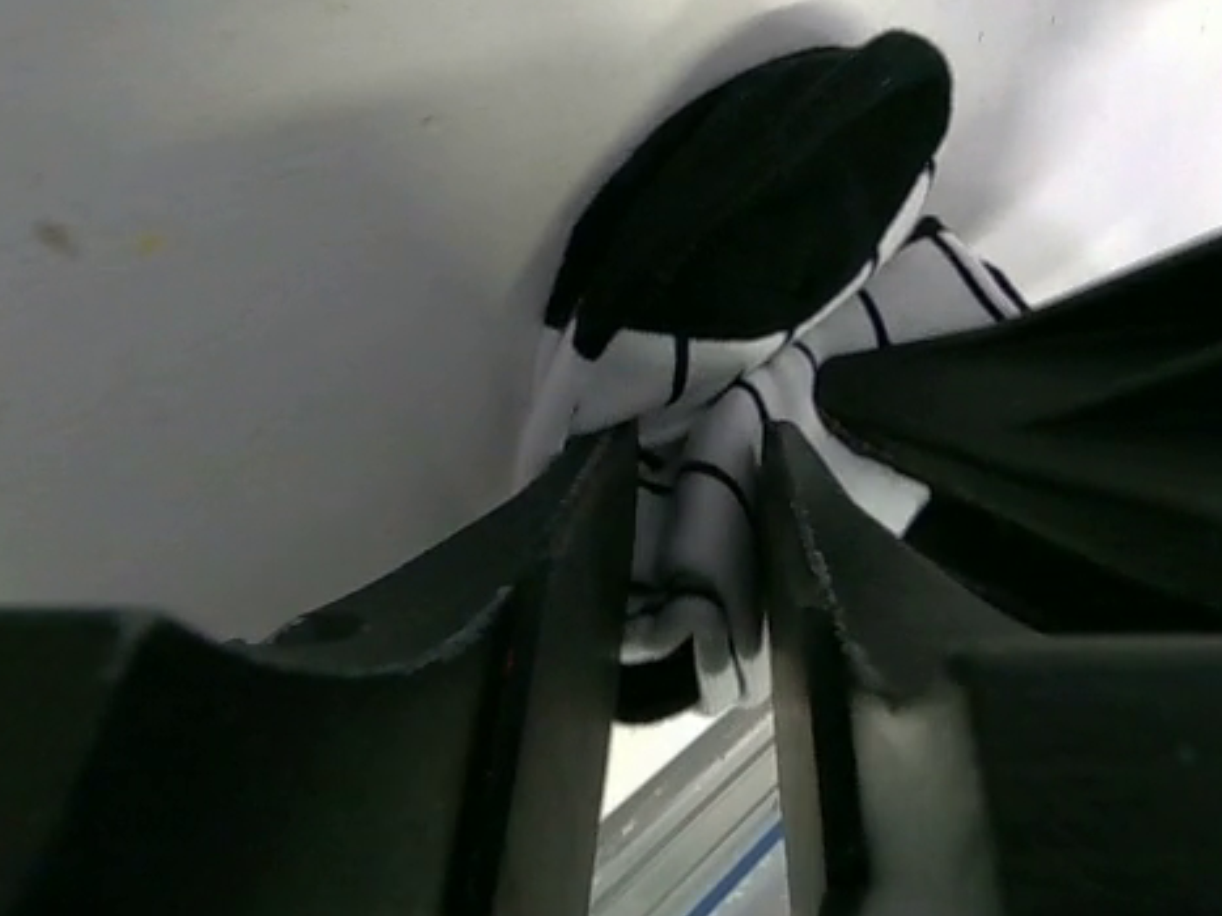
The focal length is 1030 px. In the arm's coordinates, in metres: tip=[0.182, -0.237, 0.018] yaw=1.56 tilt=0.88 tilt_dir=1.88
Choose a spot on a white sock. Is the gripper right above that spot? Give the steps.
White sock: at (689, 427)
Spot straight below the gripper: (693, 437)
Offset right in the picture ≈ -0.002 m
Offset up in the picture ≈ 0.005 m
Picture right, in the arm's axes = (cos(yaw), sin(yaw)) = (cos(1.56), sin(1.56)) = (0.011, 1.000)
Picture up, in the arm's axes = (-sin(yaw), cos(yaw)) = (-1.000, 0.011)
Move = offset right * picture right + offset up * picture up = -0.002 * (0.011, 1.000) + 0.005 * (-1.000, 0.011) = (-0.005, -0.002) m
New position = tip + move = (0.182, -0.237) + (-0.005, -0.002) = (0.177, -0.239) m
Distance to move = sqrt((-0.005)^2 + (-0.002)^2) = 0.005 m
Lined up (within 0.02 m)? 0.005 < 0.02, so yes
